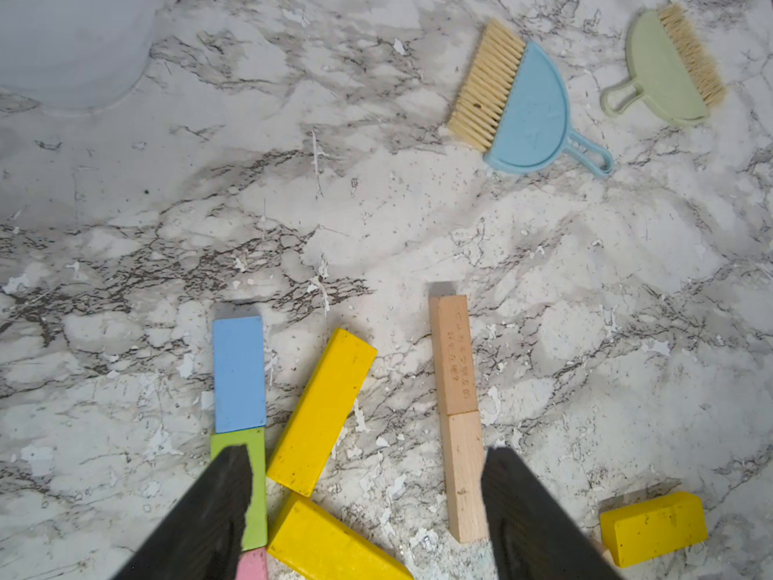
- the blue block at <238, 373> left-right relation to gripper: Left.
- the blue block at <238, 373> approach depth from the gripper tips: 11.3 cm.
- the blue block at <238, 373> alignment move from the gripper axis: Left 7.3 cm; down 8.4 cm.
